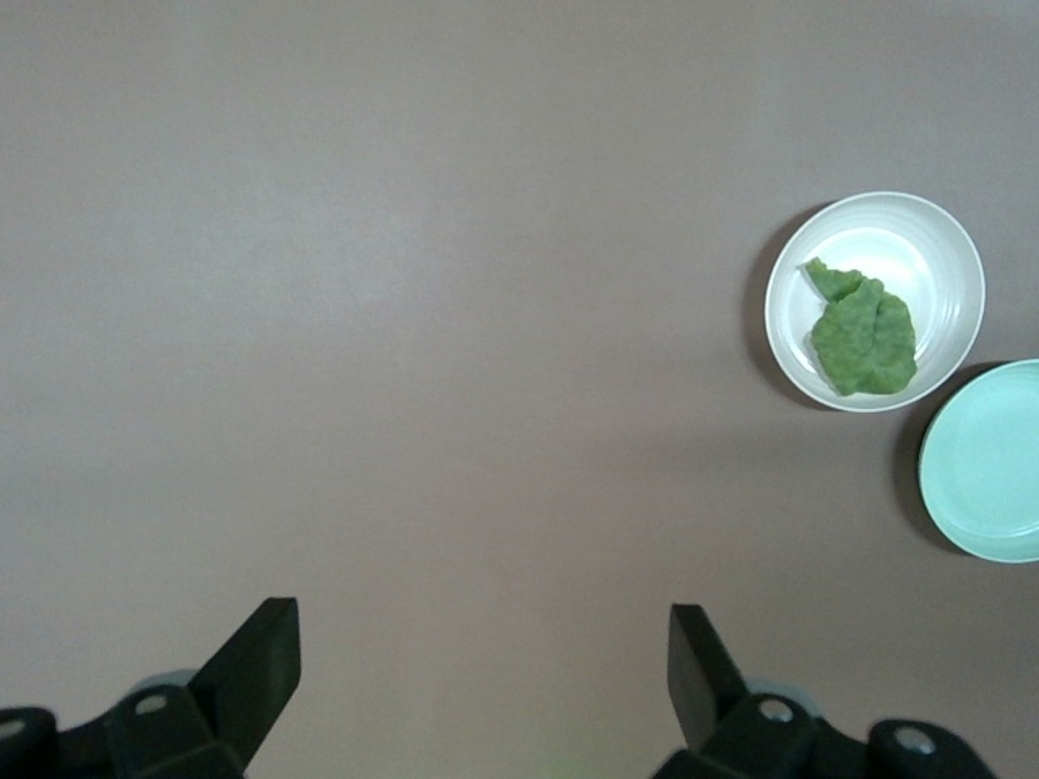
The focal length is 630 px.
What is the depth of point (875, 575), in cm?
63.5
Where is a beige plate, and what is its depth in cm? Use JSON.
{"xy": [940, 244], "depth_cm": 56.5}
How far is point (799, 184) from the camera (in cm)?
57.3
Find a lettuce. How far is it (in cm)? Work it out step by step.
Pixel: (864, 333)
Endpoints: (860, 274), (863, 394)
Size in the image = sqrt((863 - 860)^2 + (394 - 274)^2) = 120 px
Physical size: about 11.2 cm
Depth = focal length * physical size / size in the image = 630 * 11.2 / 120 = 58.8 cm
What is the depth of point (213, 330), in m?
0.601
